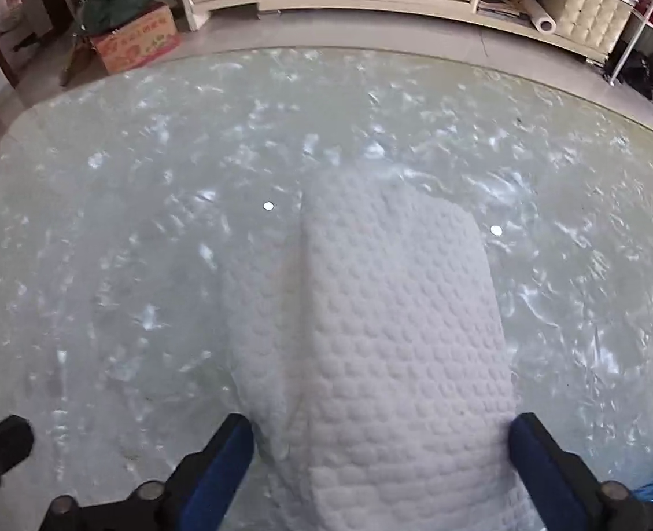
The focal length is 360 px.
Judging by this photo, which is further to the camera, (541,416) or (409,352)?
(541,416)

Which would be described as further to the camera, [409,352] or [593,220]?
[593,220]

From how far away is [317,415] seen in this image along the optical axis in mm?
81

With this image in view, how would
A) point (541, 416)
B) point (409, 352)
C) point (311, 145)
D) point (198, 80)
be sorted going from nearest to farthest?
1. point (409, 352)
2. point (541, 416)
3. point (311, 145)
4. point (198, 80)

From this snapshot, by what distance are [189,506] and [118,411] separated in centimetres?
9.0

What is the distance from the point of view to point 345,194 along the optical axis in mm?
108

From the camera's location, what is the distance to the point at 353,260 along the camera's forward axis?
0.098m

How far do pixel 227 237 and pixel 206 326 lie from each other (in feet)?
0.140

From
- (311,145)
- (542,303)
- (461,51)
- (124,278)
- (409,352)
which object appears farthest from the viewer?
(461,51)

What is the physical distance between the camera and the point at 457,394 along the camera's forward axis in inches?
3.58

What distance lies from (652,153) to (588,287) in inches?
6.81

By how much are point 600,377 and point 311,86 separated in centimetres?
23.2

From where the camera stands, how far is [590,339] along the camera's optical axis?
0.125 metres

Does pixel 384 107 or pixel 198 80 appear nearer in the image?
pixel 384 107

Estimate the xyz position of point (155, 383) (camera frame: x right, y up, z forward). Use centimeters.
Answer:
(-7.4, -4.6, 13.2)

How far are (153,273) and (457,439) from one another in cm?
14.7

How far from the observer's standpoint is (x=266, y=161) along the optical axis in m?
0.181

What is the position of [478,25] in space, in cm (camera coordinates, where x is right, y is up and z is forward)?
(53.4, 98.1, 106.9)

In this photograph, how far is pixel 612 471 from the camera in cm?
9.6

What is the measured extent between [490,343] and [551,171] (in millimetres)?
129

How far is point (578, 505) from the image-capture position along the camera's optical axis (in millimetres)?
49

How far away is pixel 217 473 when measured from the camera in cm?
7.9

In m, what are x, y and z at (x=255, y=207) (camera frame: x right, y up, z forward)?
(-0.034, 0.028, 0.167)
